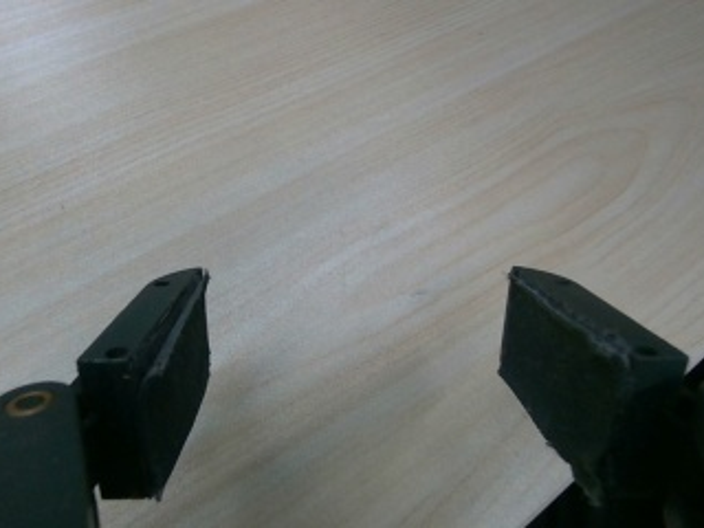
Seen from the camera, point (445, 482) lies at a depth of 116 millimetres.
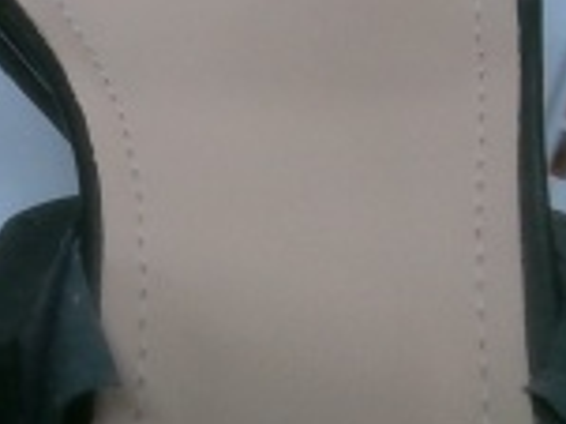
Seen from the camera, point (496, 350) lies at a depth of 80 millimetres.
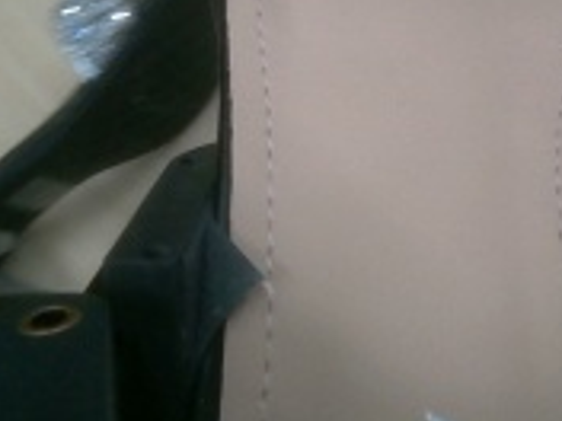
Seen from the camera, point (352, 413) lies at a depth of 82 millimetres.
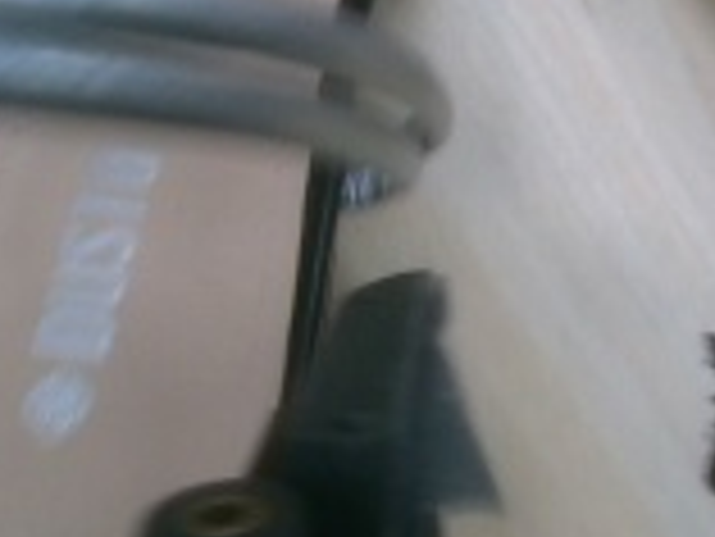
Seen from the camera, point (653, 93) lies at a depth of 177 millimetres.
